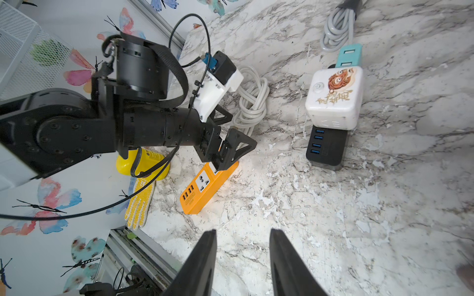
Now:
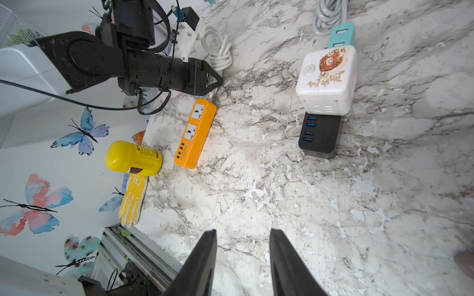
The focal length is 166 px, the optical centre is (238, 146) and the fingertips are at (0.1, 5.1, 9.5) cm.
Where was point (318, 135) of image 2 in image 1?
[325, 148]
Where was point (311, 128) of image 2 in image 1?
[318, 140]
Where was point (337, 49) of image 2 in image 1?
[345, 69]
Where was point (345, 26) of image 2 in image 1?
[352, 46]
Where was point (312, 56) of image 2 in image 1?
[321, 74]
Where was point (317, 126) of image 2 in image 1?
[324, 139]
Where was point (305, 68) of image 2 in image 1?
[314, 85]
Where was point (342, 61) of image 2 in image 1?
[350, 81]
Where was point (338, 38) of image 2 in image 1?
[346, 58]
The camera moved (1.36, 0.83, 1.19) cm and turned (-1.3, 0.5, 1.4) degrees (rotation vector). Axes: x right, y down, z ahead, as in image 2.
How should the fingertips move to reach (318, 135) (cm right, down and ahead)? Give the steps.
Match in image 1: (325, 148)
Lens distortion: small
With the camera's turn undone = (325, 148) rotated by (1.3, -0.5, -1.4) degrees = (323, 142)
Shift in y = 142 - 135 = 7 px, too small to triangulate
Depth ≈ 23.7 cm
Right of the camera = (x - centre x) × depth / focal length = (318 - 238) × 23.7 / 166 = 11.4 cm
Down from the camera = (y - centre y) × depth / focal length = (135 - 146) × 23.7 / 166 = -1.6 cm
From the fingertips = (right, down, depth) - fingertips = (11.4, -1.6, 23.7) - (0.1, 5.1, 9.5) = (11.3, -6.7, 14.2) cm
Is that point where the fingertips would close? no
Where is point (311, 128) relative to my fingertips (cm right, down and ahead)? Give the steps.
Match in image 1: (318, 140)
Lens distortion: small
With the camera's turn undone = (318, 140) rotated by (1.3, -0.5, -1.4) degrees = (316, 134)
Shift in y = 134 - 128 = 6 px, too small to triangulate
Depth ≈ 24.5 cm
Right of the camera = (x - centre x) × depth / focal length = (311 - 238) × 24.5 / 166 = 10.8 cm
Down from the camera = (y - centre y) × depth / focal length = (128 - 146) × 24.5 / 166 = -2.7 cm
From the fingertips = (right, down, depth) - fingertips = (10.8, -2.7, 24.5) - (0.1, 5.1, 9.5) = (10.7, -7.8, 15.0) cm
Is that point where the fingertips would close? no
